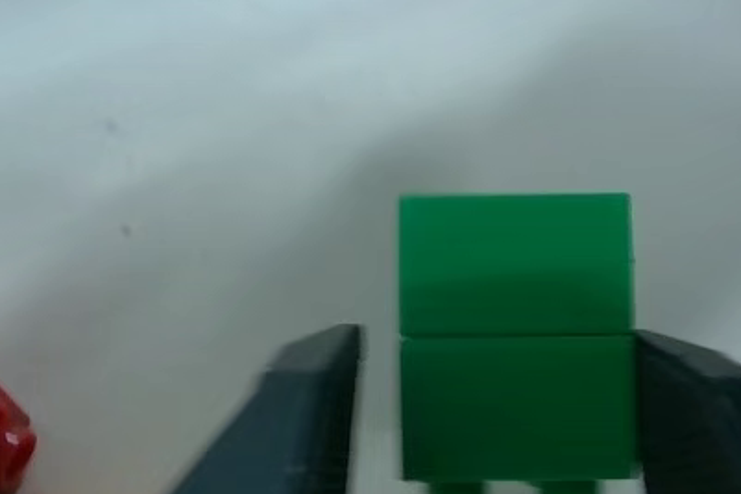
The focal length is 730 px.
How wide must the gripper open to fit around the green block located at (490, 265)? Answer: 2 cm
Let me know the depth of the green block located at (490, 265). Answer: 10 cm
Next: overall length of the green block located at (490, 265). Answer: 3 cm
